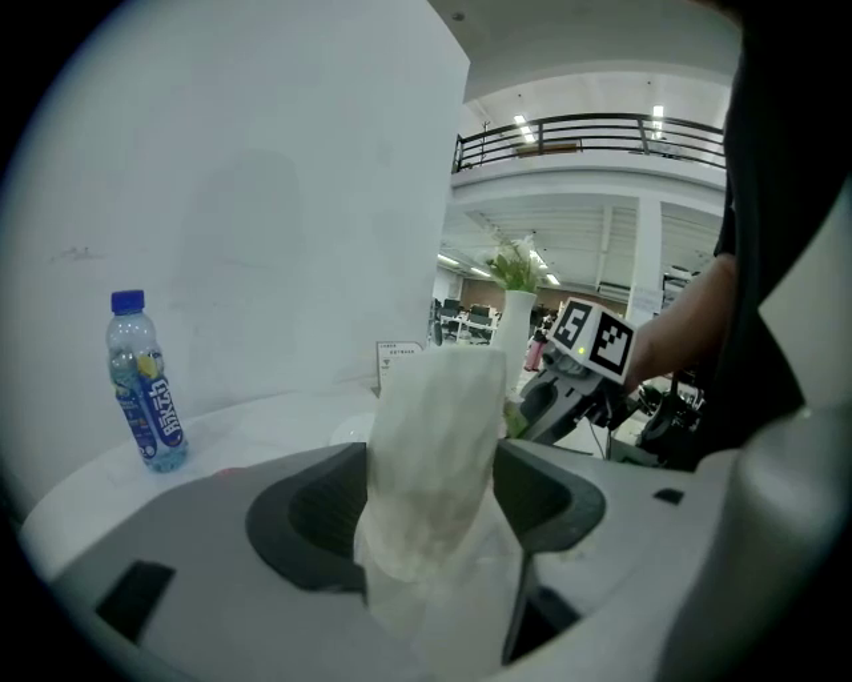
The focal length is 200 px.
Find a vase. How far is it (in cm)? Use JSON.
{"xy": [513, 331], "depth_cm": 47.0}
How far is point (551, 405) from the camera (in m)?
0.21
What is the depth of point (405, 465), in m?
0.10
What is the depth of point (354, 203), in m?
0.36
